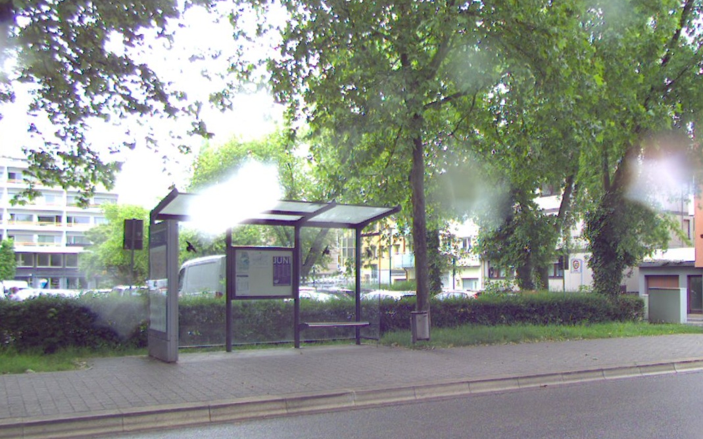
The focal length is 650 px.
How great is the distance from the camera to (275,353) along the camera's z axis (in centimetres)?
1134

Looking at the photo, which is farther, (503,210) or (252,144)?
(252,144)

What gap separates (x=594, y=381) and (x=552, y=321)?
7.20 m

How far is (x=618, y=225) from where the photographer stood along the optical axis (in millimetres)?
21462

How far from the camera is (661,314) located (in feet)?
69.8

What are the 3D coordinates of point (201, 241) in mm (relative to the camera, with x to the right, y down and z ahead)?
(-15294, 2210, 66151)

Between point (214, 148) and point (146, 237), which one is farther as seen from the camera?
point (214, 148)

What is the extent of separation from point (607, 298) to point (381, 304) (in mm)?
8754

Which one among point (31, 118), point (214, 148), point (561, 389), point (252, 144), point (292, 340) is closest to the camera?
point (561, 389)

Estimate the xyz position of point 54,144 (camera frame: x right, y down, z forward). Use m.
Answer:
(-6.99, -1.69, 15.41)

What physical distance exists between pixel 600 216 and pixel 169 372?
16.0 m

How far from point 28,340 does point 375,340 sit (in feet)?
22.7

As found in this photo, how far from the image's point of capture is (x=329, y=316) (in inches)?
639

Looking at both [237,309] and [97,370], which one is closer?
[97,370]

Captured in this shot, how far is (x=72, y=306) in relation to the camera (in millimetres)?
12860

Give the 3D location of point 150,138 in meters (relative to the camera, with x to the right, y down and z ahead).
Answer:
(-4.36, -1.67, 14.18)

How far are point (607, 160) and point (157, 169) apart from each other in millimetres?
14444

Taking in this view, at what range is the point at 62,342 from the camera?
12816mm

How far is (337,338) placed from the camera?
577 inches

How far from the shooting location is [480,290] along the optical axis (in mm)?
18969

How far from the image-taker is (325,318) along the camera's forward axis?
16032 mm

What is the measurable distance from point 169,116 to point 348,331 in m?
6.63

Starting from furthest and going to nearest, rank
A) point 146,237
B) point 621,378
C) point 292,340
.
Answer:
point 292,340 > point 146,237 > point 621,378
